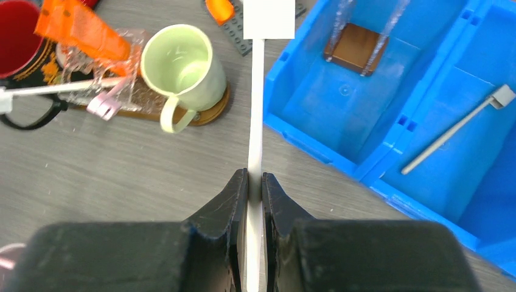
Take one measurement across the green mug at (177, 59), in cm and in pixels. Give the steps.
Real size ≈ 11.0 cm
Edges: (165, 27), (197, 112)
Size in the image = √((197 − 165)² + (112 − 27)²) = 91 px
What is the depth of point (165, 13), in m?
0.454
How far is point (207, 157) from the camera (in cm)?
39.9
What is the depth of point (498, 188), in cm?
30.9
